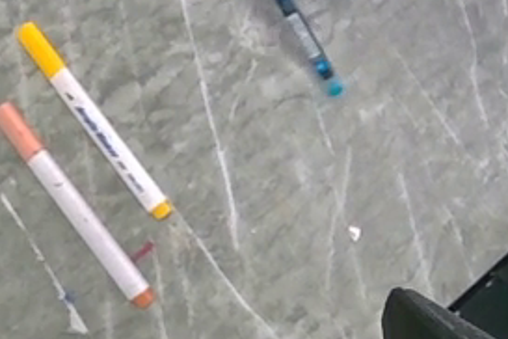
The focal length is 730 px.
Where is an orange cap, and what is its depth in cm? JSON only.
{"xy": [8, 118], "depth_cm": 36.1}
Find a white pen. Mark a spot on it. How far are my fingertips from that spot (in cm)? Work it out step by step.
Where the fingertips would meet: pixel (173, 302), depth ≈ 14.9 cm
White pen: pixel (41, 51), depth ≈ 37.7 cm
Ahead = object depth − fingertip depth = 37.7 − 14.9 = 22.8 cm
Right of the fingertips ≈ -7.7 cm
Down from the fingertips ≈ -10.2 cm
Straight-line distance = √(ahead² + right² + down²) = √(22.8² + (-7.7)² + (-10.2)²) = 26.1 cm
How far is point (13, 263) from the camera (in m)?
0.352
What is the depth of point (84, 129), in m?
0.385
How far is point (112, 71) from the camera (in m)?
0.401
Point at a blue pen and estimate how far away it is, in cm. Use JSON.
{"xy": [319, 53], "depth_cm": 46.2}
